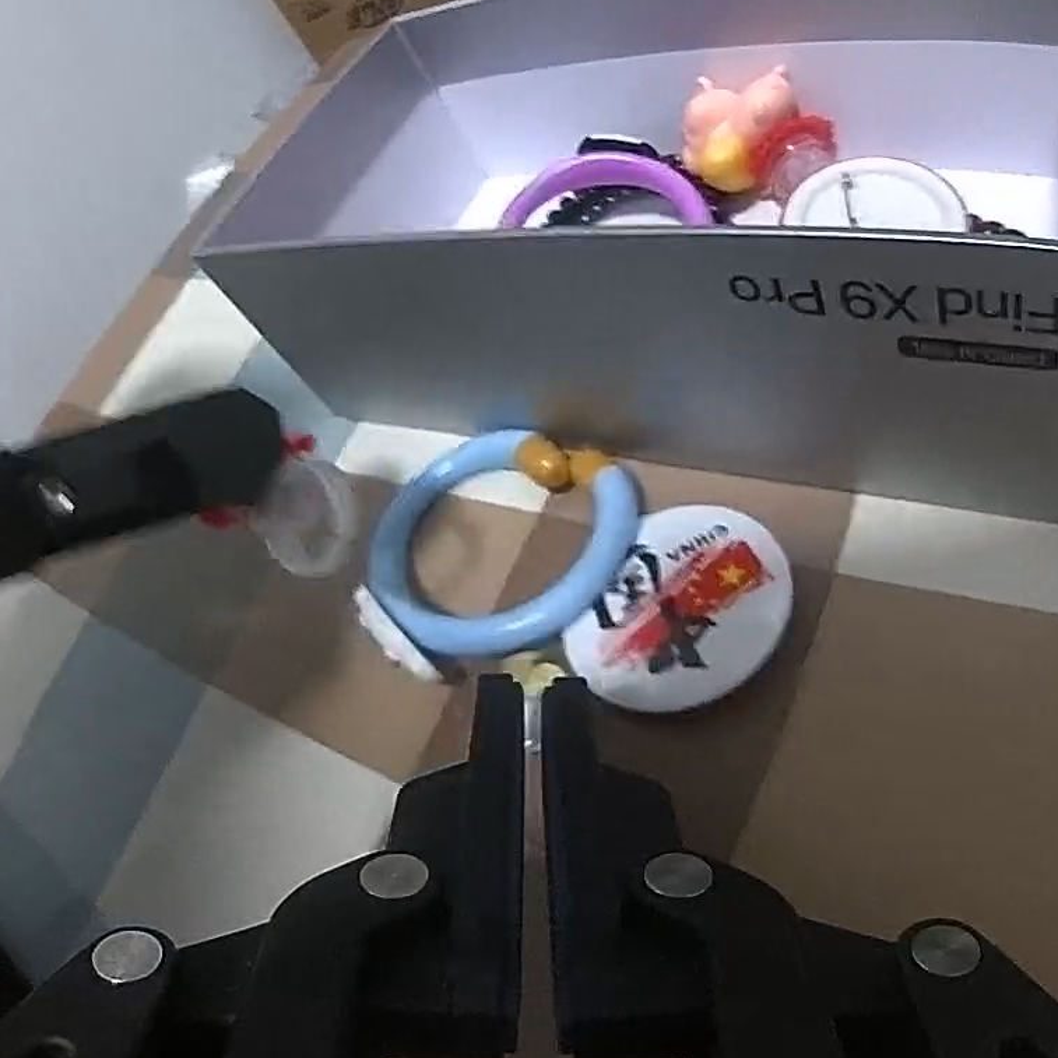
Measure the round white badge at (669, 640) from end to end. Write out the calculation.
Physical size ≈ 4.1 cm
Opposite edges: (623, 706), (755, 520)
Size in pixels = √((755 − 623)² + (706 − 520)²) = 228 px
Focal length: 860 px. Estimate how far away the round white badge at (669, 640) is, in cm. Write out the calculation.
Distance from the camera = focal length × physical size / size in pixels = 860 × 4.1 / 228 = 15.5 cm
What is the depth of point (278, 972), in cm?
6.3
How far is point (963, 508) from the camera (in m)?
0.138
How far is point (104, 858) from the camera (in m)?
0.173
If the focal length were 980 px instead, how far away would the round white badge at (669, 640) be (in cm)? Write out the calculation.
Distance from the camera = focal length × physical size / size in pixels = 980 × 4.1 / 228 = 17.6 cm
